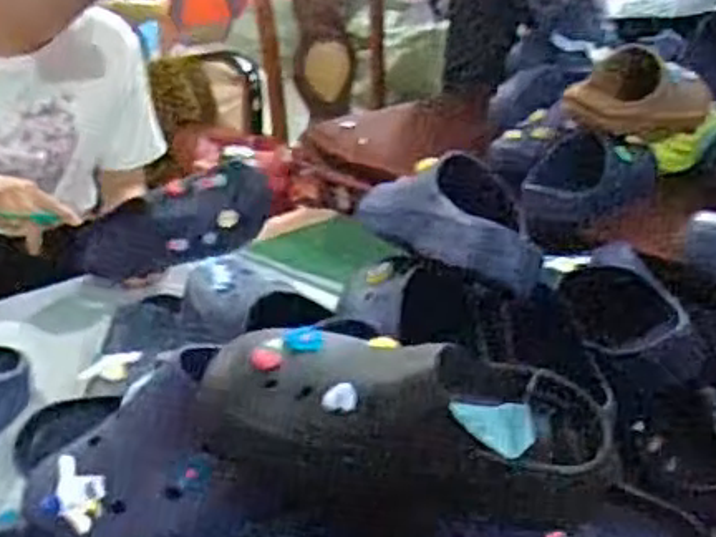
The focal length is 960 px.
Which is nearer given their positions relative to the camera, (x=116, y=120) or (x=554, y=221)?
(x=554, y=221)

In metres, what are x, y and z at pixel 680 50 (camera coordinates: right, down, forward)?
(0.492, -0.333, 1.483)

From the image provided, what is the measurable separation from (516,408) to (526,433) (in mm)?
22

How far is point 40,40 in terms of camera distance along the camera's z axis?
1.232 meters

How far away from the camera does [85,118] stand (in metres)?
1.339

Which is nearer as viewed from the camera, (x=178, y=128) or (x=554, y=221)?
(x=554, y=221)

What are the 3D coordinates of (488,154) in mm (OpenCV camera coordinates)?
(172, -150, 1279)

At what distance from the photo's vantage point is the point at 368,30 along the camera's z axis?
2204 mm

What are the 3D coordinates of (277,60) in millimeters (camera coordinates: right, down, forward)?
(-173, -446, 2060)

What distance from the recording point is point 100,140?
140.2 cm

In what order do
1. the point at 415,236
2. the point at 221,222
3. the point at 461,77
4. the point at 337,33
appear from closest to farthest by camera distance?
the point at 415,236, the point at 221,222, the point at 461,77, the point at 337,33

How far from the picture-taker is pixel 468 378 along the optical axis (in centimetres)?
72.3

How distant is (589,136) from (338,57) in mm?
1087

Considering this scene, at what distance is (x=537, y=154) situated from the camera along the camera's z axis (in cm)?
122.5

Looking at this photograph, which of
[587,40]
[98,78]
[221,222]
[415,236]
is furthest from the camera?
[587,40]

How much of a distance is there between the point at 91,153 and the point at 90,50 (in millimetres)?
155

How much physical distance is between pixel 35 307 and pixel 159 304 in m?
0.221

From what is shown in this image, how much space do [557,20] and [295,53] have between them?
684 millimetres

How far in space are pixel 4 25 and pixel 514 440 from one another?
895mm

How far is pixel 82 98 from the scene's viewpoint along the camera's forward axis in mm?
1320

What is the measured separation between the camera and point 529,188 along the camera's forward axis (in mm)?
1167

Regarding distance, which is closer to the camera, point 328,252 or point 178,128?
point 328,252

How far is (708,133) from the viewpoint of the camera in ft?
4.187
